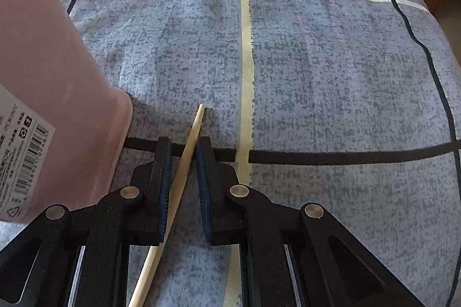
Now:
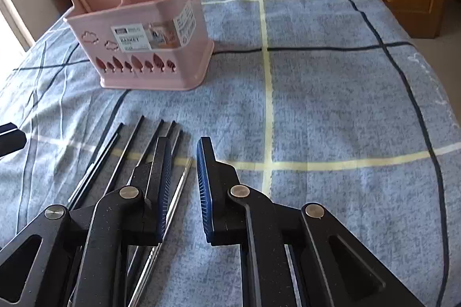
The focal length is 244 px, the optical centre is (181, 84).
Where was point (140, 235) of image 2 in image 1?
on the gripper
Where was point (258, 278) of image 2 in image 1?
on the gripper
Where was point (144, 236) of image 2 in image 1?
on the gripper
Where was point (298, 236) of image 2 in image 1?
on the gripper
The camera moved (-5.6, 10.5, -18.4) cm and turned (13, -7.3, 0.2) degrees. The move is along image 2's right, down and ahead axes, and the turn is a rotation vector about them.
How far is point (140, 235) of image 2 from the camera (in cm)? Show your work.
Same point in image 1: it moves with the camera, so can't triangulate
Estimated depth ≈ 6.4 cm
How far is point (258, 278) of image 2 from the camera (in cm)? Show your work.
Same point in image 1: it moves with the camera, so can't triangulate
Estimated depth ≈ 4.3 cm
